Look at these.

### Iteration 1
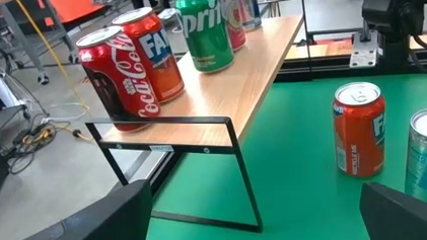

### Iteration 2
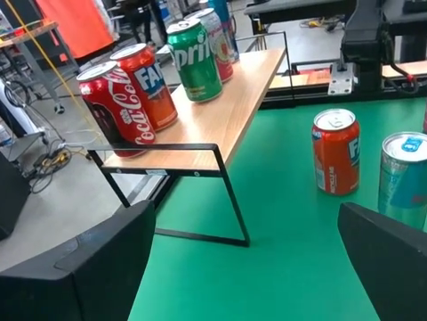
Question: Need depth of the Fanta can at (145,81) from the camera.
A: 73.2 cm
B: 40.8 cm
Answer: B

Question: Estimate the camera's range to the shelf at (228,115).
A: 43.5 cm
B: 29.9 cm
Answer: A

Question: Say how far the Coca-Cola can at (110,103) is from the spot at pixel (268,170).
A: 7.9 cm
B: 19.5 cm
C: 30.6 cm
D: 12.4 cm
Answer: C

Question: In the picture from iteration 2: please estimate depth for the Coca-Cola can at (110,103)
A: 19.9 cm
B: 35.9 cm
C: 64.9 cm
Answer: B

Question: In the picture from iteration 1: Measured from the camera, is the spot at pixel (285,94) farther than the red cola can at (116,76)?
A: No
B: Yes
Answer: B

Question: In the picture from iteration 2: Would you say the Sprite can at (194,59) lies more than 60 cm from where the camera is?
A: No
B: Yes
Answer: A

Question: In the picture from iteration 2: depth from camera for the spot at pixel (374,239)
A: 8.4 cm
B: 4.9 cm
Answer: A

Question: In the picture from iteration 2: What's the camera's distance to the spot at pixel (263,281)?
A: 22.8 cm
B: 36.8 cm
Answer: B

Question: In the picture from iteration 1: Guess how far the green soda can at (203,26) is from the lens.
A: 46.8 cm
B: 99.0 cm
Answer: A

